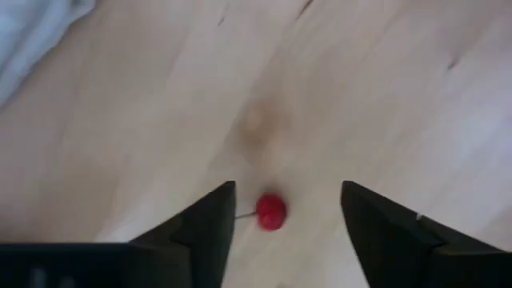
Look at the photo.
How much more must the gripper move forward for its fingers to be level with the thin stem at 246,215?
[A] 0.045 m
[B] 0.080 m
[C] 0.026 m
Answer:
B
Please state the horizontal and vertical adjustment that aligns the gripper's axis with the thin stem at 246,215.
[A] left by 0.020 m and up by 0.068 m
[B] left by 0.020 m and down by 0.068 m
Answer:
B
